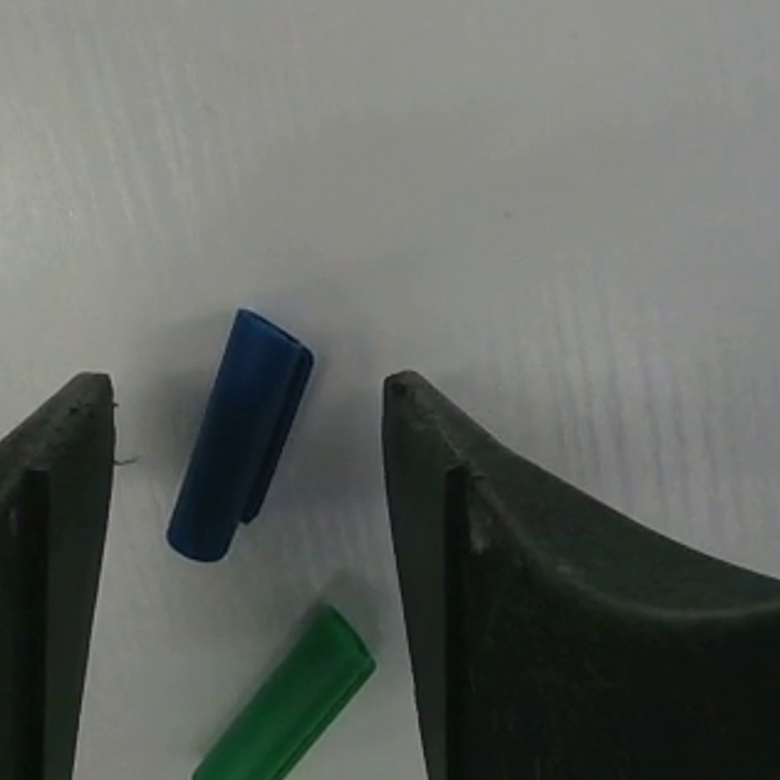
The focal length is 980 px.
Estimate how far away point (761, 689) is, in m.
0.045
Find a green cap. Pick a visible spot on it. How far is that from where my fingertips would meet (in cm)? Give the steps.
Where the fingertips would meet: pixel (246, 394), depth ≈ 15.0 cm
Green cap: pixel (328, 662), depth ≈ 16.2 cm
Ahead = object depth - fingertip depth = 16.2 - 15.0 = 1.2 cm
Right of the fingertips ≈ 1.4 cm
Down from the fingertips ≈ 4.6 cm
Distance = √(ahead² + right² + down²) = √(1.2² + 1.4² + 4.6²) = 5.0 cm
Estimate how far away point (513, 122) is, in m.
0.152
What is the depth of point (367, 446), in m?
0.162
